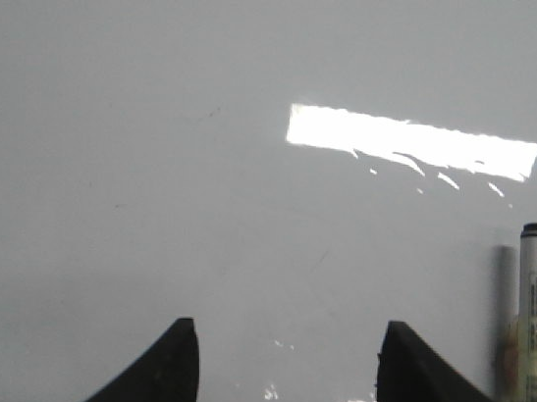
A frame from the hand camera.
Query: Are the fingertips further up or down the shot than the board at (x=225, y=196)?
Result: down
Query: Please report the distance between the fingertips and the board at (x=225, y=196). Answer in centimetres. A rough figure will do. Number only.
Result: 15
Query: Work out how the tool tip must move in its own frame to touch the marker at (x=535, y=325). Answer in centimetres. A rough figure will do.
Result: right: 13 / down: 7 / forward: 12
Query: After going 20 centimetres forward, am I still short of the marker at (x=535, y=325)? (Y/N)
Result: N
